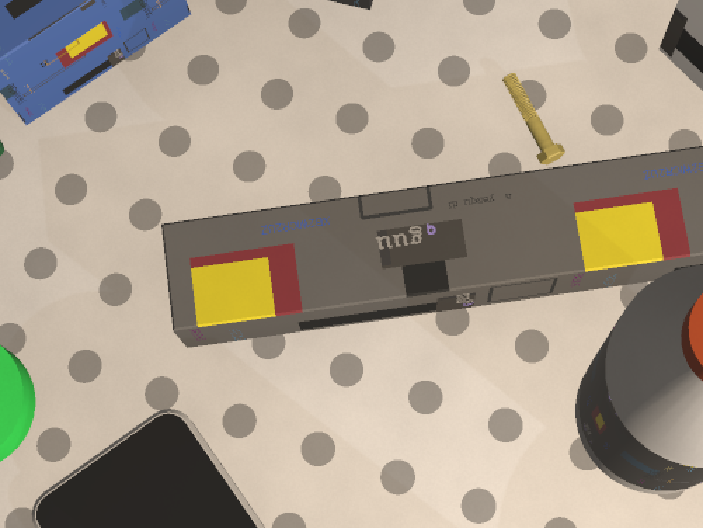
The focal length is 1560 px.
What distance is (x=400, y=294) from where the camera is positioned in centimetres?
55.9

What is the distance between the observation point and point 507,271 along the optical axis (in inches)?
22.00

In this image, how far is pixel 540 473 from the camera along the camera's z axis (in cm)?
57.9

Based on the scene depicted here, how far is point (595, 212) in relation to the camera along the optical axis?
1.844ft

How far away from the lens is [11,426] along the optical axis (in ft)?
1.88

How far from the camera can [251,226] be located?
0.57 meters

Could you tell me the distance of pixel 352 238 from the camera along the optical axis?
56.4cm

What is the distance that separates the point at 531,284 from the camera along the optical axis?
567 millimetres
